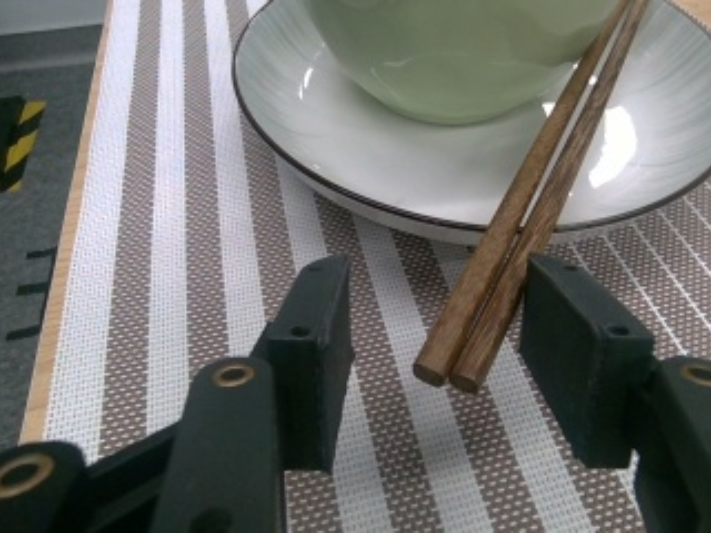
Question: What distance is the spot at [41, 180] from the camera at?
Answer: Roughly 109.5 cm from the viewpoint.

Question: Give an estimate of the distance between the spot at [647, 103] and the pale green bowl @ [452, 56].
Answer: That's roughly 9.6 cm.

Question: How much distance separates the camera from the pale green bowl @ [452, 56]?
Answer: That's 14.1 cm.

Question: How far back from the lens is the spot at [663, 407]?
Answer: Close to 6.2 cm.

